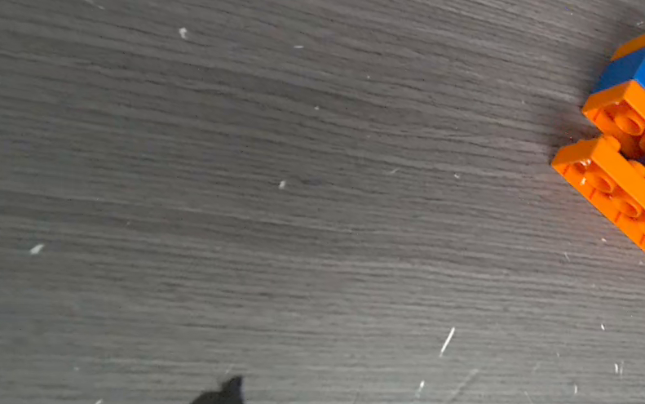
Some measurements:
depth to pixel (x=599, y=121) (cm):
21.4
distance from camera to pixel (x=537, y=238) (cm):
21.3
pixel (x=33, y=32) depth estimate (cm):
19.5
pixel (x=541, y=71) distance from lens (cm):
21.8
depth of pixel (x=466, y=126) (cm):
21.2
